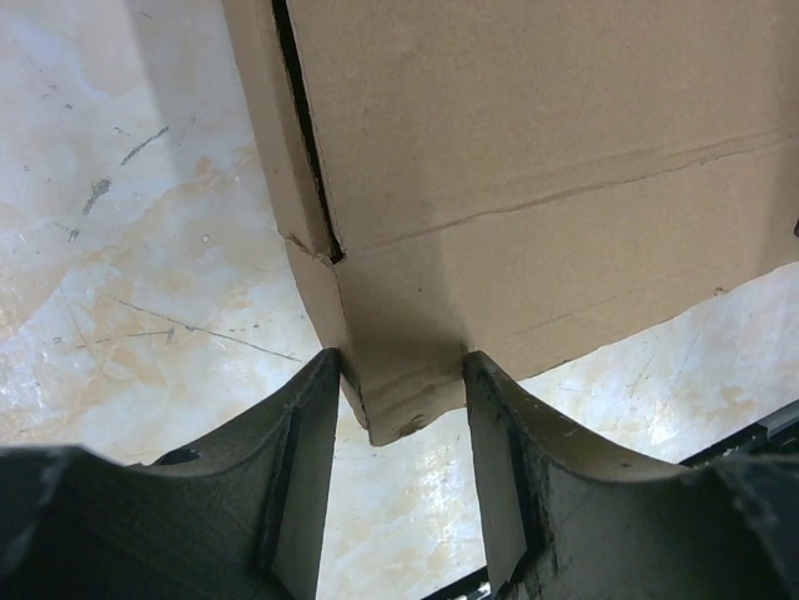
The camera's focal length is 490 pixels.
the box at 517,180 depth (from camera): 133 millimetres
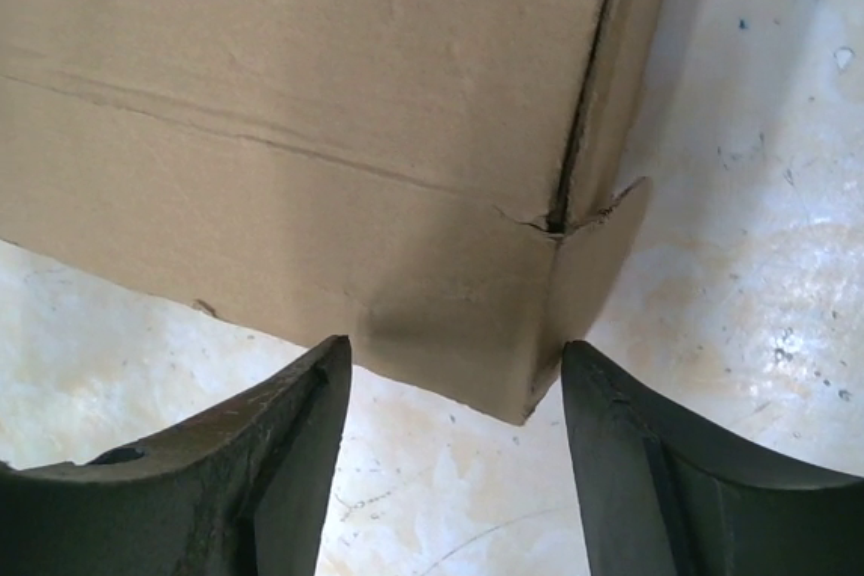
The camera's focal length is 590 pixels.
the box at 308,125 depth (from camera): 140 millimetres
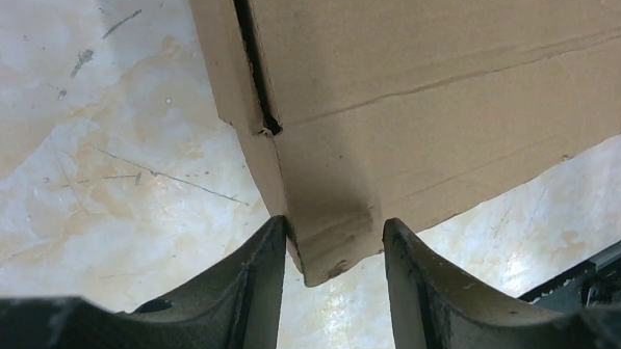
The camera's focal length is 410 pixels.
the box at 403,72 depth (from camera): 133 millimetres
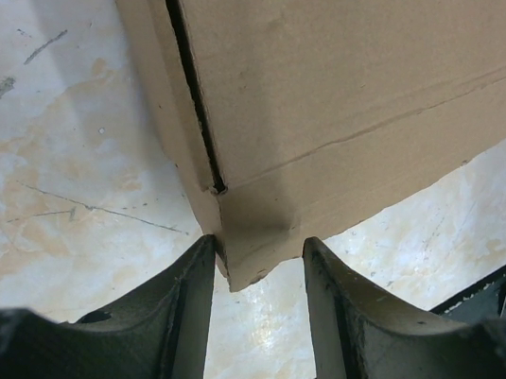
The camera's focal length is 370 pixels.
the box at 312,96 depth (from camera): 126 millimetres
